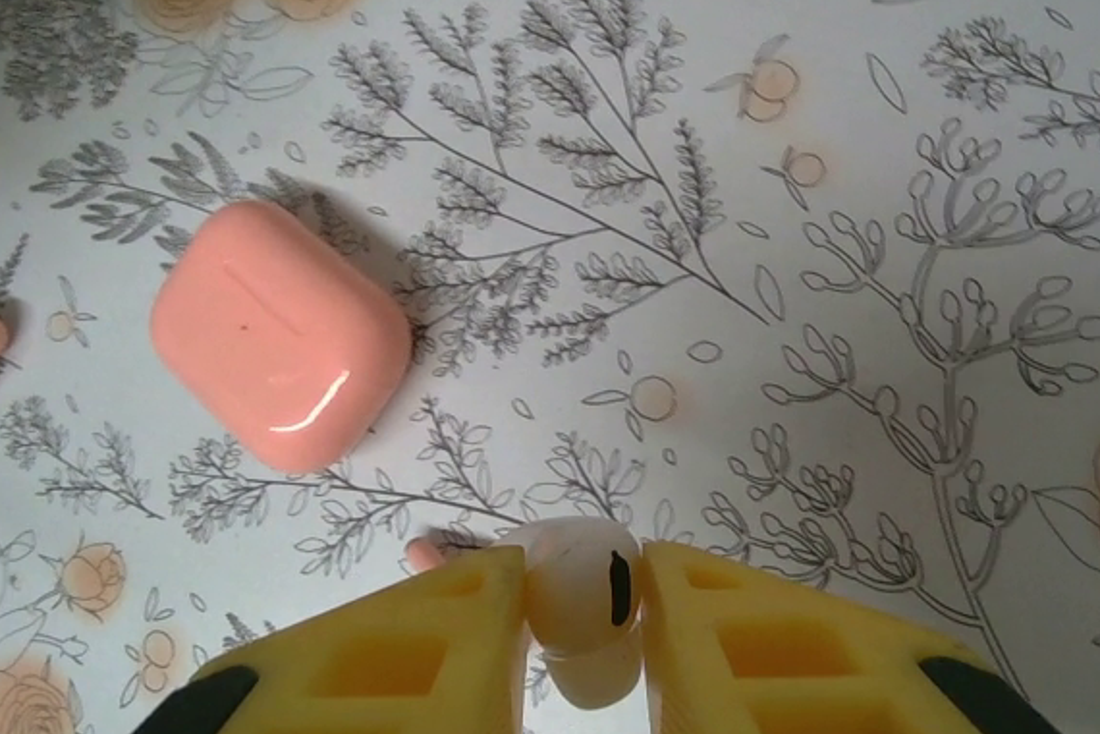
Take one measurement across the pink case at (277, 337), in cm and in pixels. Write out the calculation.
Actual size ~ 4.2 cm
Opposite edges: (215, 413), (341, 260)
Apparent size = sqrt((341 - 215)**2 + (413 - 260)**2) = 198 px
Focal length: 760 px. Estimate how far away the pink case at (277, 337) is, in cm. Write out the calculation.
Depth = focal length * actual size / apparent size = 760 * 4.2 / 198 = 16.1 cm
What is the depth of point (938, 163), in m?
0.144
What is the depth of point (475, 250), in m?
0.168
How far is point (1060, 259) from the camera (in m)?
0.135
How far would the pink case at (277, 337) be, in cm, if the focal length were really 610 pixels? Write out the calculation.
Depth = focal length * actual size / apparent size = 610 * 4.2 / 198 = 12.9 cm
